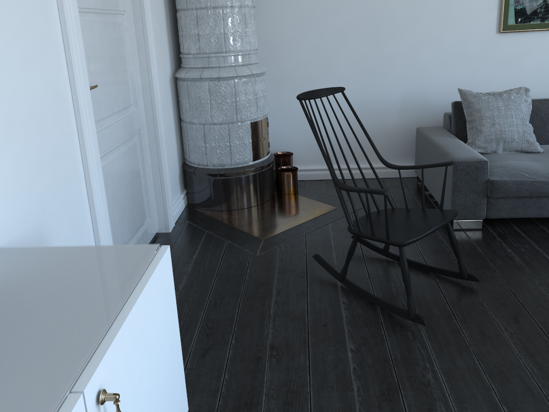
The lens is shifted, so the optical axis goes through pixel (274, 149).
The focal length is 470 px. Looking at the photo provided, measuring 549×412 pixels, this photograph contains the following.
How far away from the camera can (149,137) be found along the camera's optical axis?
10.3 feet

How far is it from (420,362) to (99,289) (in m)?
8.84

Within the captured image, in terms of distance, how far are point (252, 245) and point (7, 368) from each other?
7.48 meters

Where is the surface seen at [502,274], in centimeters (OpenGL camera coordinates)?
(124, -68, -256)

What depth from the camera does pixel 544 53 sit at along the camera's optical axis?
12.8ft

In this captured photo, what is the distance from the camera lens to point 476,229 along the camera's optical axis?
3.11 metres

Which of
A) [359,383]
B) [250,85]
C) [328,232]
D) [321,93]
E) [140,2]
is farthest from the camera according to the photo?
[250,85]

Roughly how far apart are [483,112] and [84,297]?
8.55 meters

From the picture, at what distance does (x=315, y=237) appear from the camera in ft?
10.2

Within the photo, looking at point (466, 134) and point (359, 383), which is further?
point (466, 134)

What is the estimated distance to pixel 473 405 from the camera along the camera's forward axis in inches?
67.5

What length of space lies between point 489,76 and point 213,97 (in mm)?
2326

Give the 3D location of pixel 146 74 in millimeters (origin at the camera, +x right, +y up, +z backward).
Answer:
(-824, 483, -3029)

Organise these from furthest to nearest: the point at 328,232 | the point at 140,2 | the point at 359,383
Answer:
the point at 328,232 → the point at 140,2 → the point at 359,383

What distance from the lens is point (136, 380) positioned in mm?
1141

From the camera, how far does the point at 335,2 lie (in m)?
3.88

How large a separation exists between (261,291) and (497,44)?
9.38 ft

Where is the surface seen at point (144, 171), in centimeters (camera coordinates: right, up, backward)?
(-84, -14, -306)

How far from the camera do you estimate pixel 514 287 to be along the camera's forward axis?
2433 millimetres

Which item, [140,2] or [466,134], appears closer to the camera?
[140,2]

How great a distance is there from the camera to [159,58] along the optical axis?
3283 millimetres

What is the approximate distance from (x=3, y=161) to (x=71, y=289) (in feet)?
29.1

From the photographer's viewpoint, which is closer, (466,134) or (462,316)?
(462,316)
